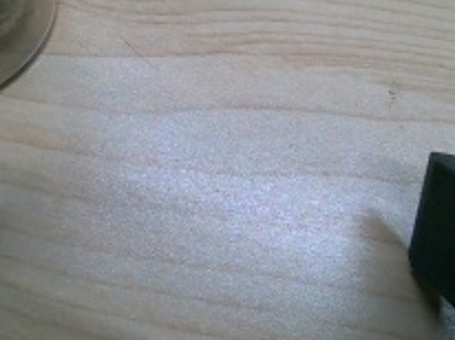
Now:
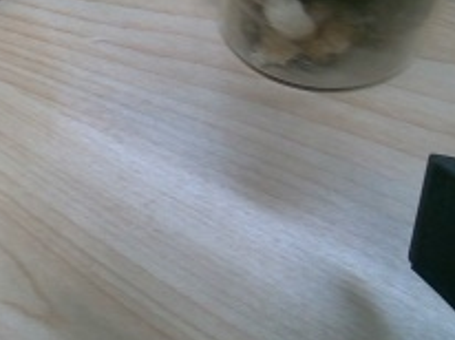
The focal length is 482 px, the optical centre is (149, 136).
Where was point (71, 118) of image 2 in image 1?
out of view
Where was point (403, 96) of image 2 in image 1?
[19, 107]
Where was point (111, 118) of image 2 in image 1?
out of view
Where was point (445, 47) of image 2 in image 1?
[77, 36]
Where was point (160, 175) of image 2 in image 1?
out of view
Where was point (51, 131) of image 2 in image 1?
out of view
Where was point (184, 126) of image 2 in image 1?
out of view
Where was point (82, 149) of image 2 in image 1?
out of view
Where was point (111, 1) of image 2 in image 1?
out of view
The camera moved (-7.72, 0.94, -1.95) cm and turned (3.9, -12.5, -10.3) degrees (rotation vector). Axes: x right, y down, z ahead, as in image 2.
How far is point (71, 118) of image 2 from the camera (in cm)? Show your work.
Same point in image 1: out of view, so can't triangulate
Depth by eye ≈ 14.5 cm
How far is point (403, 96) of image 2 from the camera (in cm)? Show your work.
Same point in image 1: (19, 107)
Lens distortion: small
With the camera's turn undone = (19, 107) rotated by (-3.9, 12.5, 10.3) degrees = (131, 127)
Shift in x = 131 - 403 = -272 px
Pixels from centre = 131 - 149 = -18 px
Depth = (focal length * move right - pixels from centre * move ahead) / shift = (482 * (-7.72) - (-18) * (-1.95)) / (-272) = (-3721.04 - 35.1) / (-272) = -3756.14 / (-272) = 13.8 cm
